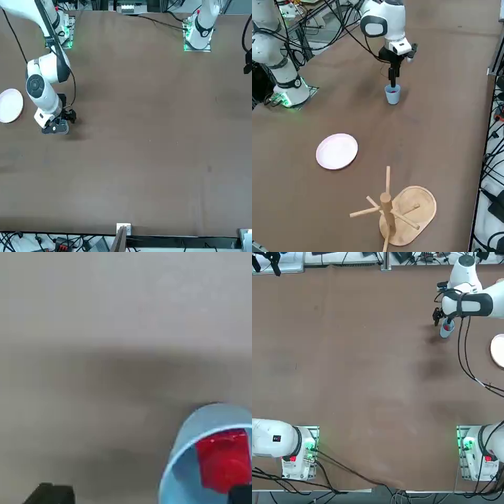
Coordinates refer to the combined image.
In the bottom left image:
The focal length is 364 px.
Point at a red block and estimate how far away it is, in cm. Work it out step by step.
Pixel: (223, 459)
Edges: (199, 466), (250, 458)
Span in the image = sqrt((250 - 199)^2 + (466 - 458)^2) = 52 px
Actual span ≈ 2.9 cm
Depth = focal length * actual span / span in the image = 364 * 2.9 / 52 = 20.3 cm
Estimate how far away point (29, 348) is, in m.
0.236
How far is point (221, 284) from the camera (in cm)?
23.2
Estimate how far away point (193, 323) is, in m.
0.235
